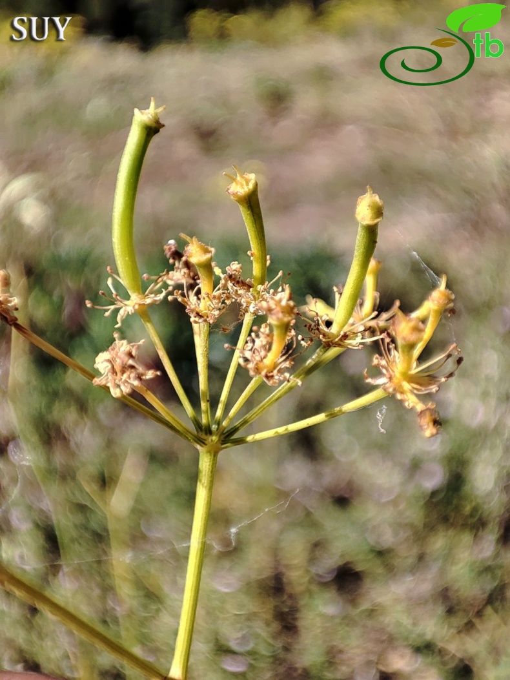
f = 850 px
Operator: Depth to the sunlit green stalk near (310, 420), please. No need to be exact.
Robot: about 9 centimeters
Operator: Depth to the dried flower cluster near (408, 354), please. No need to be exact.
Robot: about 9 centimeters
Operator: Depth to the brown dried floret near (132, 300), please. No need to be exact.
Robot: about 10 centimeters
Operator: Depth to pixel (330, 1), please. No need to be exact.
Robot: about 13 centimeters
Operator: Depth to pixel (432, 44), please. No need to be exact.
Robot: about 13 centimeters
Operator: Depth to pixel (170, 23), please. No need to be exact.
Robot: about 13 centimeters
